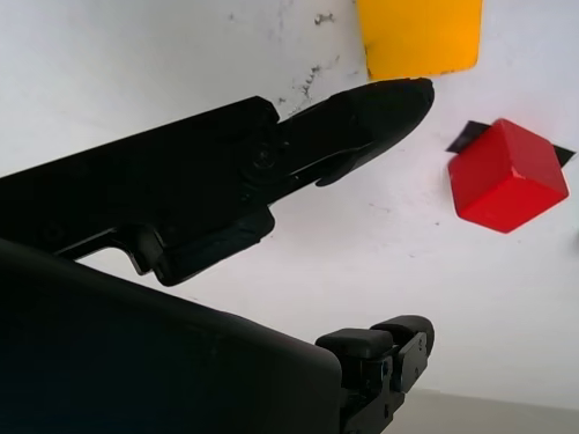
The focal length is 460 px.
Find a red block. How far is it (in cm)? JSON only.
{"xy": [506, 177], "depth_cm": 26.0}
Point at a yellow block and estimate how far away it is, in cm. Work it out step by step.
Position in the image: (420, 8)
Opposite edges: (361, 21), (480, 21)
Size in the image = 480 - 361 = 119 px
True size ≈ 4.6 cm
Distance from the camera = focal length × true size / size in the image = 460 × 4.6 / 119 = 17.8 cm
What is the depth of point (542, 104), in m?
0.274
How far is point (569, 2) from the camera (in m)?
0.221
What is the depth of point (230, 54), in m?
0.252
